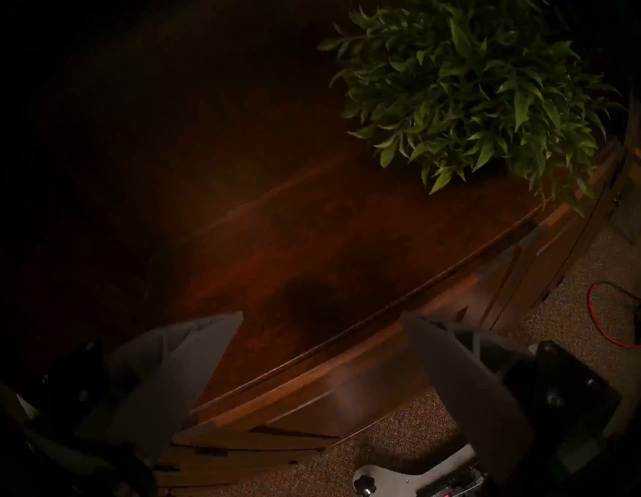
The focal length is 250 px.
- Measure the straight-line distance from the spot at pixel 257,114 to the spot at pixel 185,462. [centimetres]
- 47.4 centimeters
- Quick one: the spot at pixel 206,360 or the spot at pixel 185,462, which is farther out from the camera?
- The spot at pixel 185,462
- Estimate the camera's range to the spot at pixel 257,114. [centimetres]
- 32.7 centimeters
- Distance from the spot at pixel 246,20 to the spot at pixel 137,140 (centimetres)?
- 20.7 centimeters
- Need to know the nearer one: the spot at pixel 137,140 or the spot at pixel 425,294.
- The spot at pixel 425,294
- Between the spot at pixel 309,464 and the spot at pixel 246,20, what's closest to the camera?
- The spot at pixel 246,20
